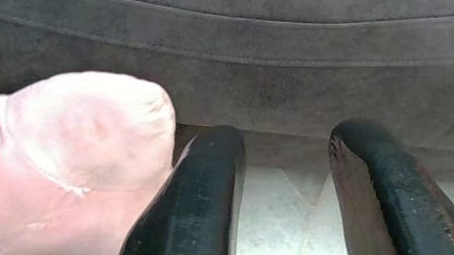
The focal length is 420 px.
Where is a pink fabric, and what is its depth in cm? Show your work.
Pixel: (49, 167)
Endpoints: (48, 79), (48, 251)
Apparent span = 251 - 79 = 172 px
True span ~ 14.2 cm
Distance from the camera = focal length * true span / apparent span = 420 * 14.2 / 172 = 34.7 cm
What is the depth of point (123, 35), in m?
0.33
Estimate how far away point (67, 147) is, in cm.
33.0
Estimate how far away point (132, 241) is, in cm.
6.2
